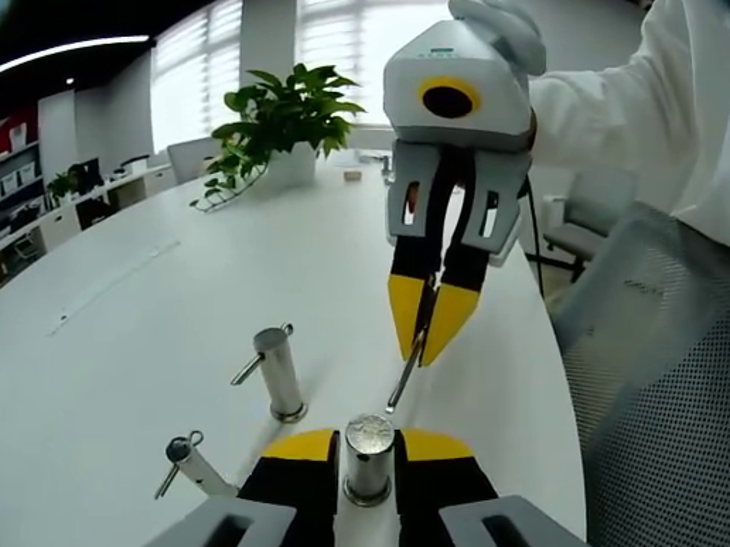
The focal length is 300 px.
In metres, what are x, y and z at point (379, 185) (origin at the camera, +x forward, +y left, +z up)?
(0.812, -0.042, 0.245)

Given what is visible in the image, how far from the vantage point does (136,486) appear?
11.0 cm

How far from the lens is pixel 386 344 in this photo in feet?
0.810

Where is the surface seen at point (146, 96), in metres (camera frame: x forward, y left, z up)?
(2.818, 3.016, 2.587)

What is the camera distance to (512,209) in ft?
0.463

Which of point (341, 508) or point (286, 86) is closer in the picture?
point (341, 508)

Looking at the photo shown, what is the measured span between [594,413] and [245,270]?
411 mm

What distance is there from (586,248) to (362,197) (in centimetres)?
132.1

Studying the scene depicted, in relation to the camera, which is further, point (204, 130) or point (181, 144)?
point (204, 130)

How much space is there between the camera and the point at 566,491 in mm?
117

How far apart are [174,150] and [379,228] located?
1429mm

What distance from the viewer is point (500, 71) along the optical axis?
9.4cm

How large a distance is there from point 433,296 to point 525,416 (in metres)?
0.116

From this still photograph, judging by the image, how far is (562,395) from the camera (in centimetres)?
18.8

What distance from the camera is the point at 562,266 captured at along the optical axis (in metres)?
2.103

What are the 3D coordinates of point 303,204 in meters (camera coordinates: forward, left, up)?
(0.640, 0.134, 0.154)

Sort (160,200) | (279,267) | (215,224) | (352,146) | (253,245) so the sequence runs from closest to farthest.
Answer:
(279,267)
(253,245)
(215,224)
(160,200)
(352,146)

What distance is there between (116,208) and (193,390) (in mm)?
3905

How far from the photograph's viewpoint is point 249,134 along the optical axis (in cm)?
68.2

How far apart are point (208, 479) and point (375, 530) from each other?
0.290 ft

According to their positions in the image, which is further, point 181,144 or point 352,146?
point 352,146

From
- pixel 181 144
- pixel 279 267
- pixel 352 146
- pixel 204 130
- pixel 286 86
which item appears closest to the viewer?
pixel 279 267

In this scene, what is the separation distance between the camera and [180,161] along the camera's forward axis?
1.308 m
